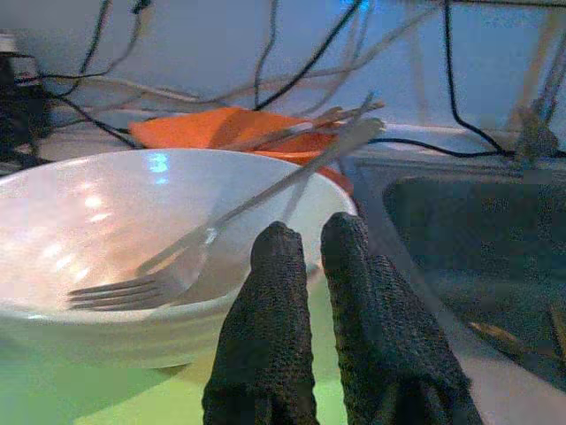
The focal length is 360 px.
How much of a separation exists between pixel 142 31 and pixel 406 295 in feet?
1.672

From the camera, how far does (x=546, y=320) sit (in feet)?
1.499

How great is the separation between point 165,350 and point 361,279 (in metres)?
0.078

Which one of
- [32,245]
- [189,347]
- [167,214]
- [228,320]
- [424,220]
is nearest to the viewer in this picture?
[228,320]

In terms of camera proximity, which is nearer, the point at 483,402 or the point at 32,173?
the point at 483,402

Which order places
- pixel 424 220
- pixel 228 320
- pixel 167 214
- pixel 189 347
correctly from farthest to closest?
1. pixel 424 220
2. pixel 167 214
3. pixel 189 347
4. pixel 228 320

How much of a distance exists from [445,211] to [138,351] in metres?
0.428

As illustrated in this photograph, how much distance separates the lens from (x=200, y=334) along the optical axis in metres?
0.114

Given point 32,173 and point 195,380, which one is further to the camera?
point 32,173

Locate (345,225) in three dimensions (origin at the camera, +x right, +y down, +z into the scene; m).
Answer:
(0.015, 0.003, 0.090)

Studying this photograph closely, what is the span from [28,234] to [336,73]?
1.329ft

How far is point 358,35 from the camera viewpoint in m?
0.446

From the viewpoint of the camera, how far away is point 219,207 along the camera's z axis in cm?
21.7

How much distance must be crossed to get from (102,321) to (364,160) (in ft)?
1.369

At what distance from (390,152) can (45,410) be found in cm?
47.1

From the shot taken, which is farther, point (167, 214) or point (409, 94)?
point (409, 94)

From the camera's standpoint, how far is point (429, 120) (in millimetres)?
495

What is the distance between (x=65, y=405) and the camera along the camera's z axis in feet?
0.452

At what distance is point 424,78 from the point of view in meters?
0.469

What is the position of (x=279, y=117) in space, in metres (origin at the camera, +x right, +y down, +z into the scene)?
(-0.007, -0.110, 0.404)

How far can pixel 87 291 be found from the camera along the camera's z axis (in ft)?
0.585

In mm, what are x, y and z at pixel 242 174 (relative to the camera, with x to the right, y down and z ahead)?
(-26, -24, 216)

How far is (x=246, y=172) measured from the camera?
216 mm
